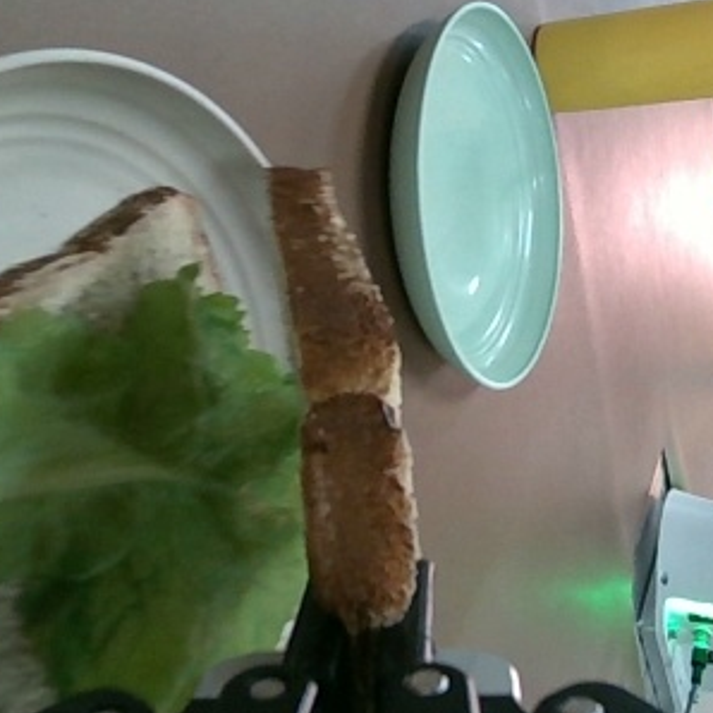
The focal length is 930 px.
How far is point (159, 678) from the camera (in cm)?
21.0
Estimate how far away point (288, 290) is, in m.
0.17
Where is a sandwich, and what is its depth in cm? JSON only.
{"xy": [58, 491], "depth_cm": 21.8}
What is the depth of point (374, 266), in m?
0.43
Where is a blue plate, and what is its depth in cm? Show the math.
Position in the image: (474, 135)
Edge pixels: (476, 3), (476, 379)
Apparent size = 379 - 3 = 376 px
Actual size ≈ 19.7 cm
Depth = focal length × actual size / apparent size = 930 × 19.7 / 376 = 48.7 cm
